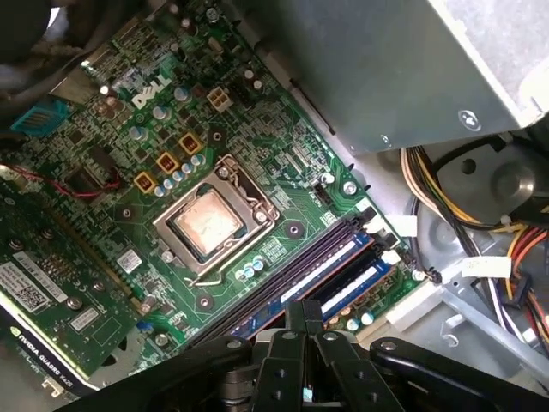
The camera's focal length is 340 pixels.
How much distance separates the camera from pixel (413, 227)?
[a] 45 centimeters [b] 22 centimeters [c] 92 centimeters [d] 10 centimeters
b
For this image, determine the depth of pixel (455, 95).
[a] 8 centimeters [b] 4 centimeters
a
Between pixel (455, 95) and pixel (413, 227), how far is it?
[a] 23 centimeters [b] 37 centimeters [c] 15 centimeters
c
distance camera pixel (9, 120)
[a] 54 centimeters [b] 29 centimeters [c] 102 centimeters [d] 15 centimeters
d
